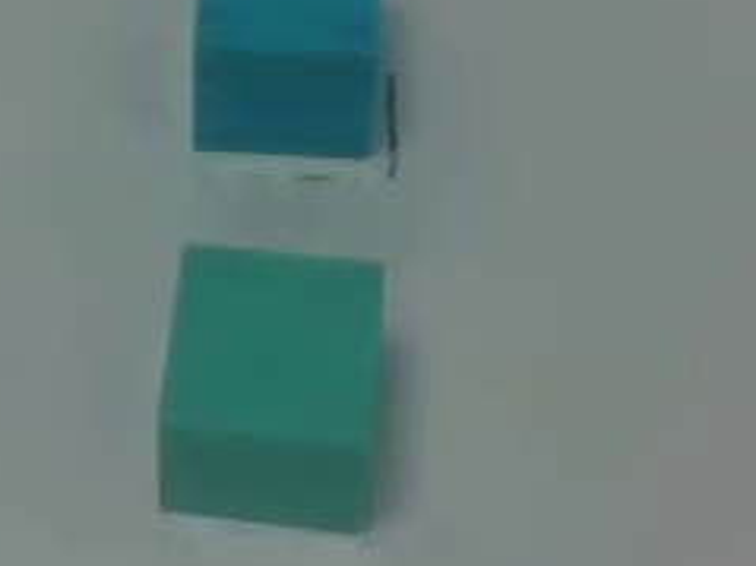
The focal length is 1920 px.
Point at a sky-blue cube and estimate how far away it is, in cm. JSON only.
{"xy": [286, 23], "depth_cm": 41.6}
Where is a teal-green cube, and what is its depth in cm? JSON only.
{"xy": [273, 381], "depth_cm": 36.7}
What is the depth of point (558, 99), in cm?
45.1
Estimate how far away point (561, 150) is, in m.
0.442
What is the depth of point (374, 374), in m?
0.368
